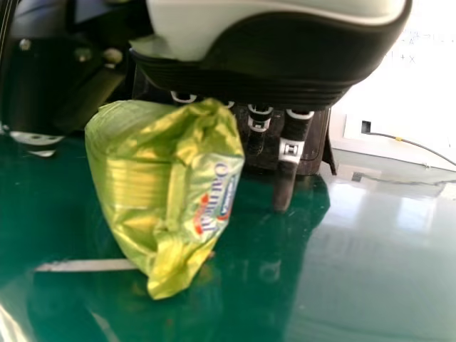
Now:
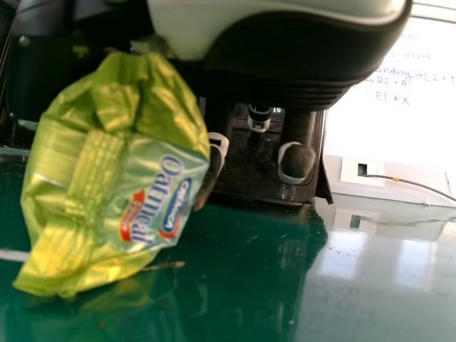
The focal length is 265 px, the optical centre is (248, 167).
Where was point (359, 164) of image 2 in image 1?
[363, 122]
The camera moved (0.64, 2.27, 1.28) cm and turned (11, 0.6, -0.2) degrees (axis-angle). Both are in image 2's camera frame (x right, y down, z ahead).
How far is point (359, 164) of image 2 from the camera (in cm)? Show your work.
Same point in image 1: (363, 122)
Lens distortion: too large to triangulate
Depth ~ 86.4 cm
